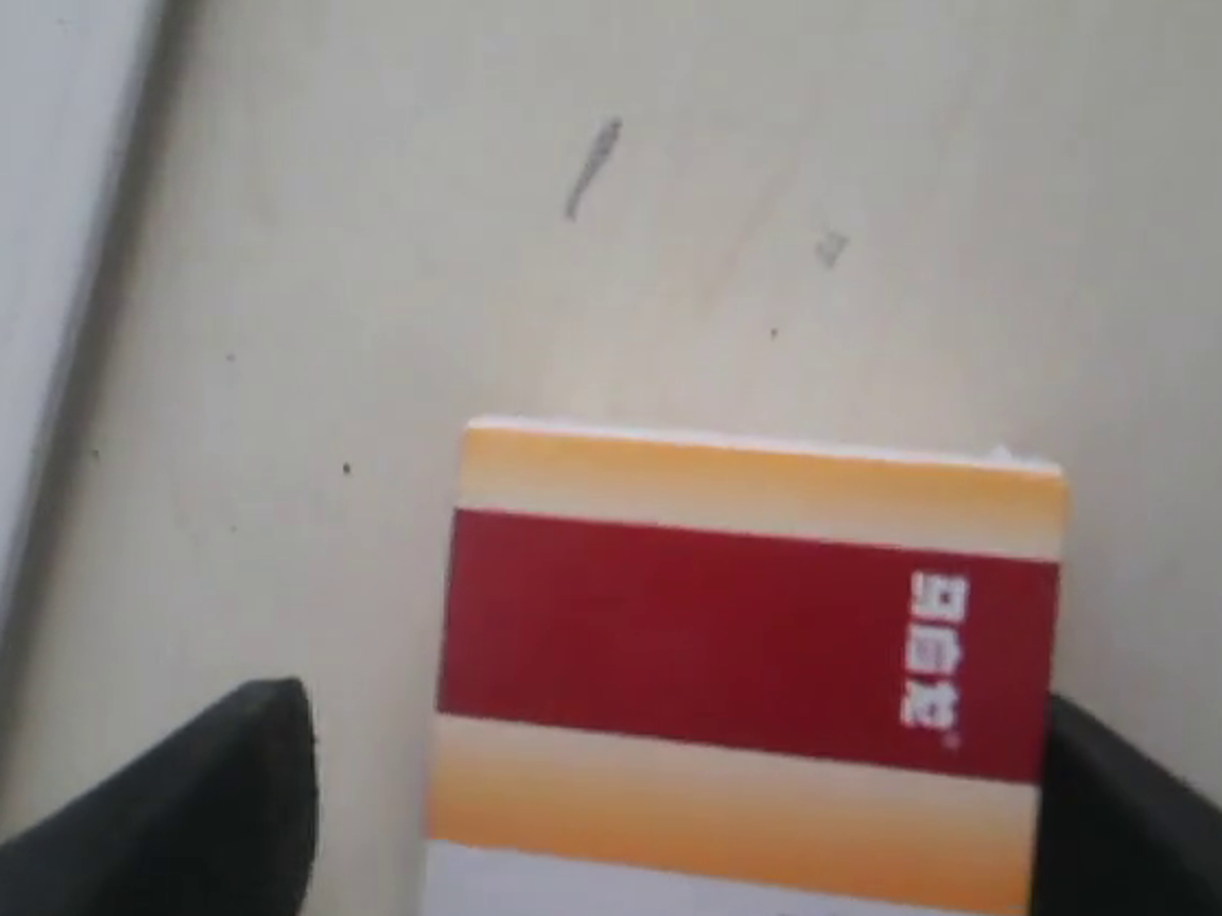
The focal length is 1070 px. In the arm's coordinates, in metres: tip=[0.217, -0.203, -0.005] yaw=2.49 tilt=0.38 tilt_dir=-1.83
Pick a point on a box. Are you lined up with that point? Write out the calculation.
Box: pixel (746, 724)
Spot straight below the gripper: (668, 763)
Error right in the image ≈ 0.010 m
Error up in the image ≈ 0.010 m
Image right, in the arm's axes = (cos(yaw), sin(yaw)) = (cos(2.49), sin(2.49)) = (-0.795, 0.606)
Image up, in the arm's axes = (-sin(yaw), cos(yaw)) = (-0.606, -0.795)
Move = error right * image right + error up * image up = 0.010 * (-0.795, 0.606) + 0.010 * (-0.606, -0.795) = (-0.014, -0.002) m
New position = tip + move = (0.217, -0.203) + (-0.014, -0.002) = (0.203, -0.205) m
Length of the move = sqrt((-0.014)^2 + (-0.002)^2) = 0.014 m
Lined up (within 0.02 m)? 0.014 < 0.02, so yes
